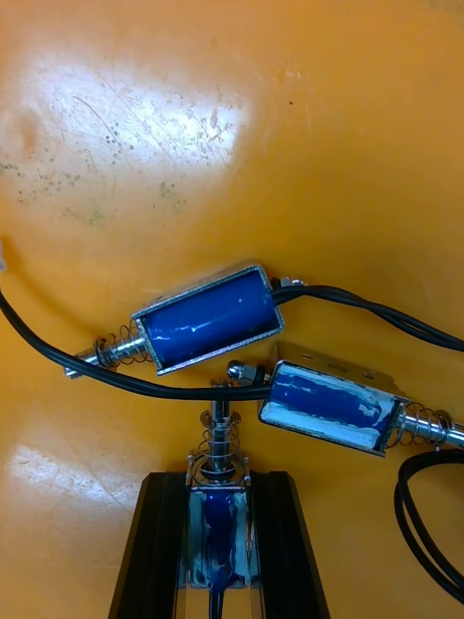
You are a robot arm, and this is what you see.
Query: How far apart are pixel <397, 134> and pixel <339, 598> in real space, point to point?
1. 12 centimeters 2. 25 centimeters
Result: 1
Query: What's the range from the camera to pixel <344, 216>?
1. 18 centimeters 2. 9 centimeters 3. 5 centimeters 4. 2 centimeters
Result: 2
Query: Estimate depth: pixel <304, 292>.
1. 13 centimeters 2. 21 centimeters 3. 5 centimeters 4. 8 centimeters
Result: 4
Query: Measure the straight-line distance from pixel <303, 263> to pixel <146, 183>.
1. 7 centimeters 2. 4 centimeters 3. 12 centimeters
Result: 2
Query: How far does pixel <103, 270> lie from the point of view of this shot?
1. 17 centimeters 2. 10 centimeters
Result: 2
